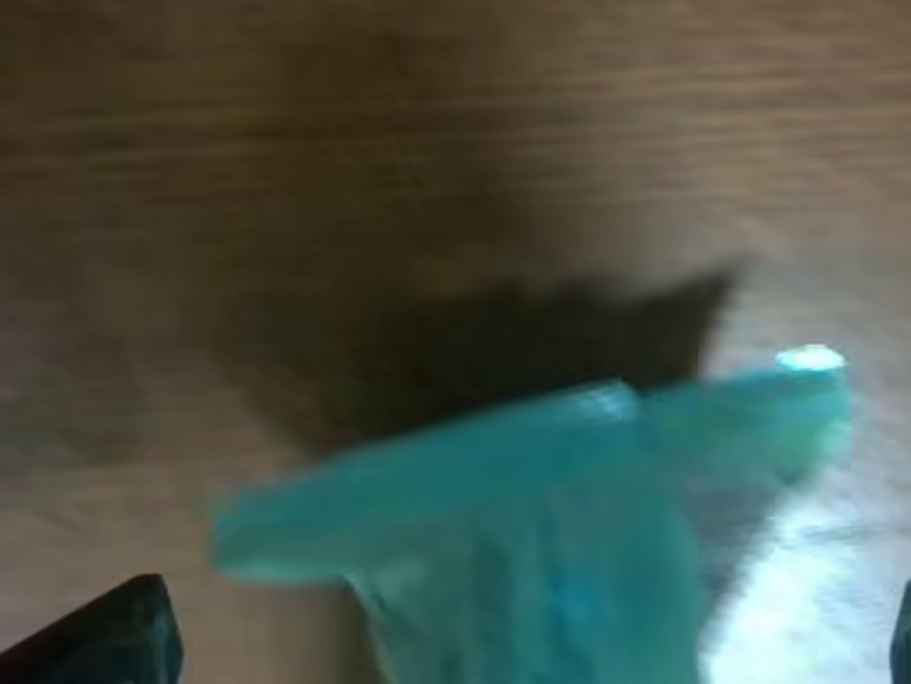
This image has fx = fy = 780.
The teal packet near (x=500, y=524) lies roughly 1.5 centimeters from the fingertips.
